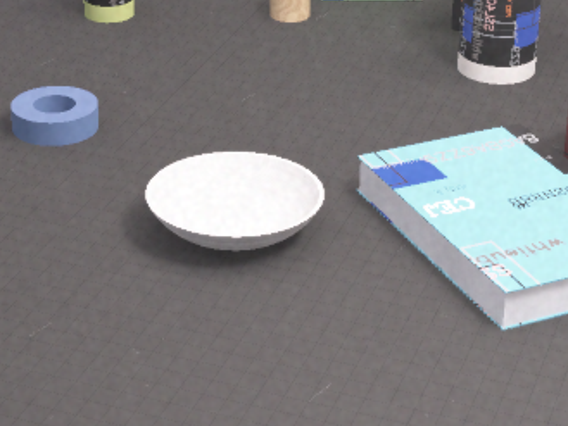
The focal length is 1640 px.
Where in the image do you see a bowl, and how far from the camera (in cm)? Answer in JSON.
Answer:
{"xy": [235, 199], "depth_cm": 112.8}

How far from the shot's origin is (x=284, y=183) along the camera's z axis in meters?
1.126

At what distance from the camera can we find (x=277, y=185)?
3.700 feet

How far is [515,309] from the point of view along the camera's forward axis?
99.7 centimetres

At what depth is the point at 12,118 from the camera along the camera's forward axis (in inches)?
47.82

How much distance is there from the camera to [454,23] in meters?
1.406

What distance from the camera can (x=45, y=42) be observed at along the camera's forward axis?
1374 mm

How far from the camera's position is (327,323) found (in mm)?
1002

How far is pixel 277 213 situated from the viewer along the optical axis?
43.81 inches
